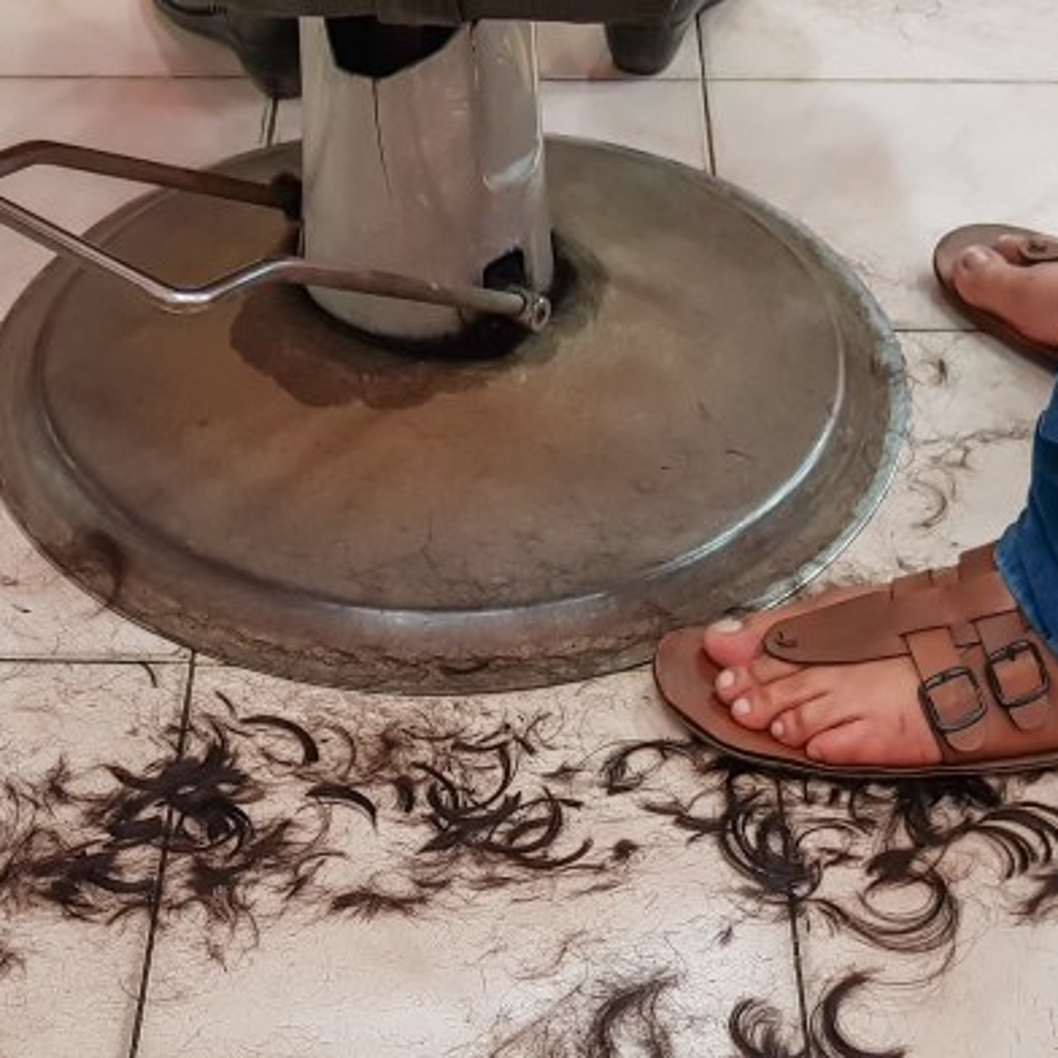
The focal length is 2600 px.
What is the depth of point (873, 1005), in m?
1.275
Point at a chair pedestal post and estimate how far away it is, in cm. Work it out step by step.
Location: (422, 165)
Edge pixels: (406, 28), (441, 341)
Apparent size = sqrt((441 - 406)^2 + (341 - 28)^2) = 315 px
Real size ≈ 17.4 cm
Distance from the camera = focal length * real size / apparent size = 2600 * 17.4 / 315 = 143.6 cm
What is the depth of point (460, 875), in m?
1.312
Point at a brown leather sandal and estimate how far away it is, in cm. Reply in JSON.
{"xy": [951, 659], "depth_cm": 134.5}
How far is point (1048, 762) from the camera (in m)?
1.353
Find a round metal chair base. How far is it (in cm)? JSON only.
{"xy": [452, 457], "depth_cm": 146.2}
